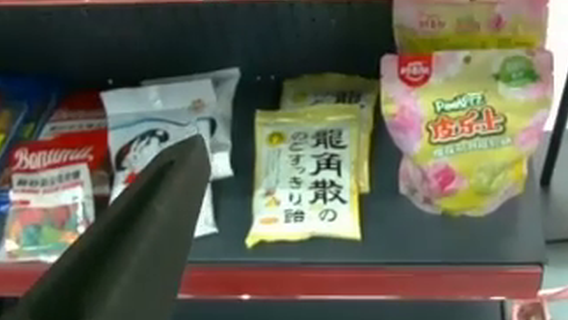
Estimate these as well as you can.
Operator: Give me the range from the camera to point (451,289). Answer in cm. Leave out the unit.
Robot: 63.4
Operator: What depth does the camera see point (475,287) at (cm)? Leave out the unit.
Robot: 62.6
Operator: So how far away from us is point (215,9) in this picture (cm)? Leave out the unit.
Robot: 76.8
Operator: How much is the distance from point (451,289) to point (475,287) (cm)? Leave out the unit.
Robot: 2.8
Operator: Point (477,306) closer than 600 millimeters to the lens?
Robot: no
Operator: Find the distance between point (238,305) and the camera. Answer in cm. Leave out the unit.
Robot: 106.8
